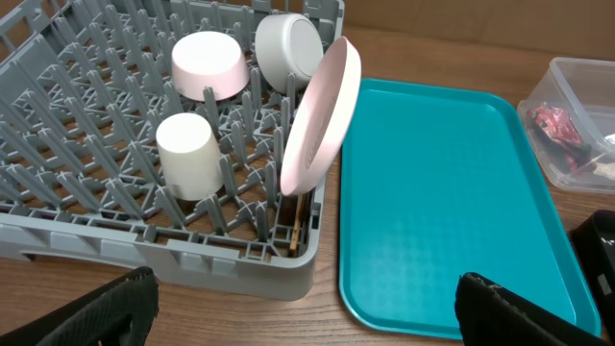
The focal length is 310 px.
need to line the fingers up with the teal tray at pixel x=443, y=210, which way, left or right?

right

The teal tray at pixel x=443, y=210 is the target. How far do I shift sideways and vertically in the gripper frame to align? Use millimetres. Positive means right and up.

(188, -165)

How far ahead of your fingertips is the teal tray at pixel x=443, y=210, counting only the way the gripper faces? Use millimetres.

297

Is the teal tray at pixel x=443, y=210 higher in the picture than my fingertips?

yes

